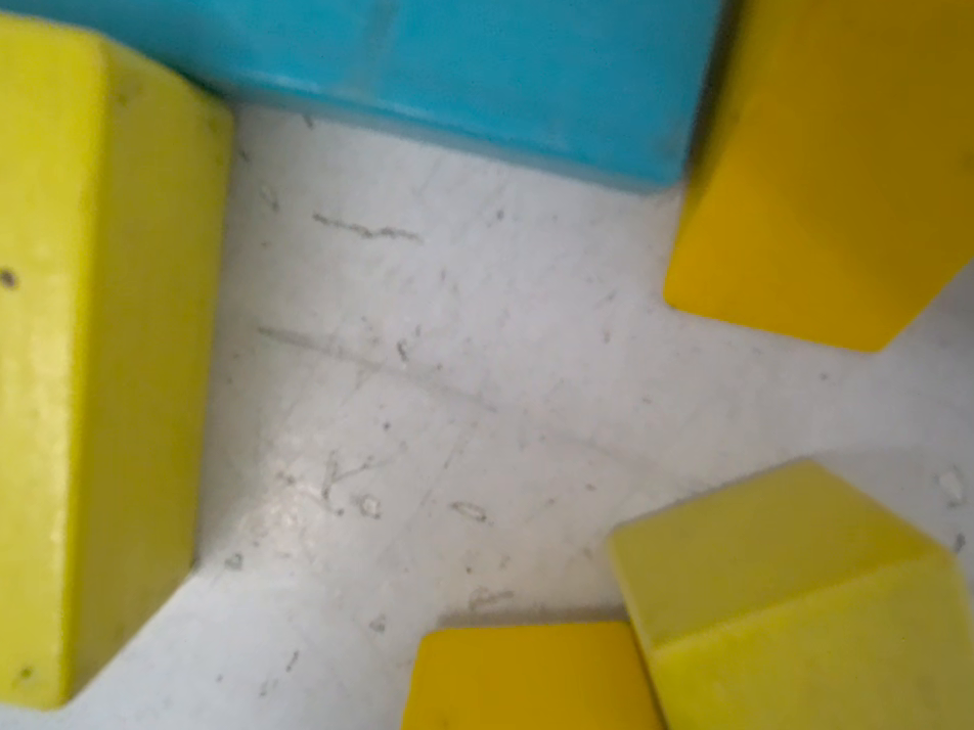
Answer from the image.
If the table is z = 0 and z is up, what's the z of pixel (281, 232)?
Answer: 0 mm
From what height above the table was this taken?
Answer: 89 mm
